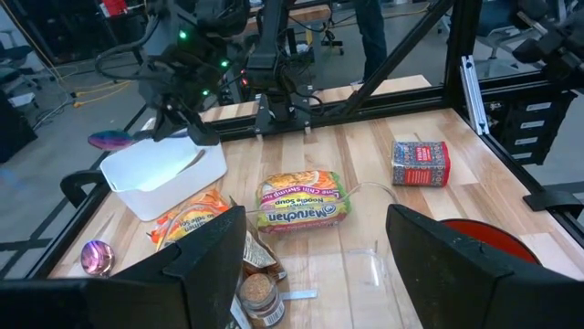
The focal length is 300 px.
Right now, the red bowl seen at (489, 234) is 28.3 centimeters from the gripper tips.
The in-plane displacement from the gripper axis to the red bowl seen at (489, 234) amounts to 19.5 centimeters right and 11.6 centimeters down.
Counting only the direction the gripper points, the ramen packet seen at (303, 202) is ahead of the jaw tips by 28.5 centimeters.
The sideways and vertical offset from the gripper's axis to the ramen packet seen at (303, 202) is 0.2 centimeters right and 13.7 centimeters down.
